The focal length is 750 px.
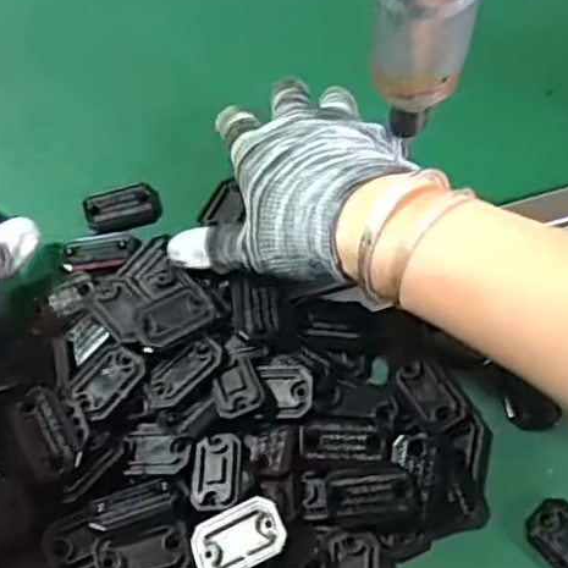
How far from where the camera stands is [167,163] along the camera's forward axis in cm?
46.2

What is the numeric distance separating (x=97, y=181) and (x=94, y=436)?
0.17 m

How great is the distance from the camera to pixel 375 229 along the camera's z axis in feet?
0.99

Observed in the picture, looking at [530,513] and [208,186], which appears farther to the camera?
[208,186]

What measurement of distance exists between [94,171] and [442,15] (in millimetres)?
242

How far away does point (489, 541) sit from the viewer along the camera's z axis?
36.1 centimetres

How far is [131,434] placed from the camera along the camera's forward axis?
14.39 inches

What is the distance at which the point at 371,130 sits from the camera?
37.2 centimetres

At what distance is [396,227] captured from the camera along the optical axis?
0.30 meters

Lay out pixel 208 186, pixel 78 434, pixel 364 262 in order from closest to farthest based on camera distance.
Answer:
1. pixel 364 262
2. pixel 78 434
3. pixel 208 186

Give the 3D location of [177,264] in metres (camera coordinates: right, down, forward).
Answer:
(-0.057, -0.011, 0.402)

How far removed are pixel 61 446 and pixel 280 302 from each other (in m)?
0.13

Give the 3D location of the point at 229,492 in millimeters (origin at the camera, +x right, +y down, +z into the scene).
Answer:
(-25, 96, 340)

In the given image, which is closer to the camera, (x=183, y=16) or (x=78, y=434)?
(x=78, y=434)

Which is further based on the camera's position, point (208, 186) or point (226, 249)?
point (208, 186)

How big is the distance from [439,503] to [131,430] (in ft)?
0.50

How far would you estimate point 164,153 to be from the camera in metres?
0.47

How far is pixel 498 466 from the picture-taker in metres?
0.37

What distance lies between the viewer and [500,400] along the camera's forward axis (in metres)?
0.39

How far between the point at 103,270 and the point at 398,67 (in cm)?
19.6

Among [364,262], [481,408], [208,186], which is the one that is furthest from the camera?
[208,186]

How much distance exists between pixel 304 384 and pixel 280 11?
28.2 cm

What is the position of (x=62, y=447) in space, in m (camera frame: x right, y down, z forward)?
(-0.102, 0.075, 0.338)
